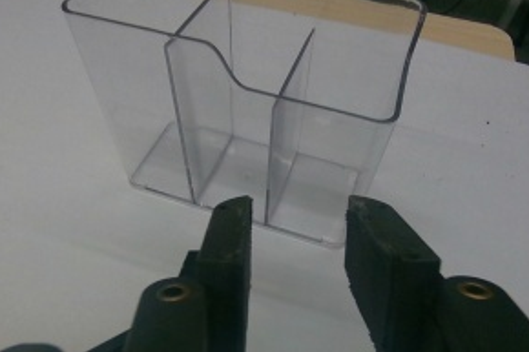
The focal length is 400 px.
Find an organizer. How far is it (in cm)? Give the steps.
Location: (208, 95)
Endpoints: (79, 46), (392, 127)
Size in the image = √((392 − 79)² + (127 − 46)²) = 323 px
Physical size ≈ 12.4 cm
Depth = focal length × physical size / size in the image = 400 × 12.4 / 323 = 15.4 cm
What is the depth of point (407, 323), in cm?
7.6
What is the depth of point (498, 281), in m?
0.199
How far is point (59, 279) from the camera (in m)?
0.189
